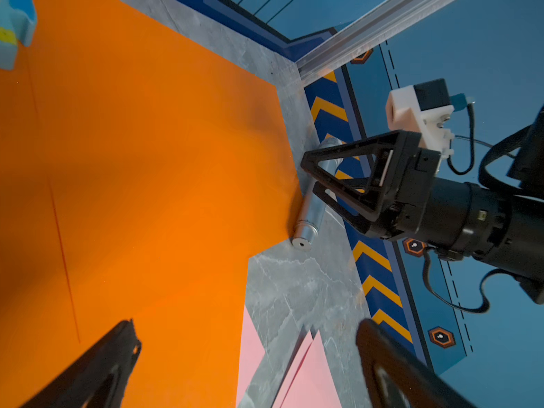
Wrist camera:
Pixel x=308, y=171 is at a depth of 22.2 centimetres.
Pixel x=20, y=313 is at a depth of 9.3 centimetres.
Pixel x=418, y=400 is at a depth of 7.2 centimetres.
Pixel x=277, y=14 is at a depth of 34.1 centimetres.
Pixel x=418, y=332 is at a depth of 56.7 centimetres.
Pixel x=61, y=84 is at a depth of 12.1 centimetres.
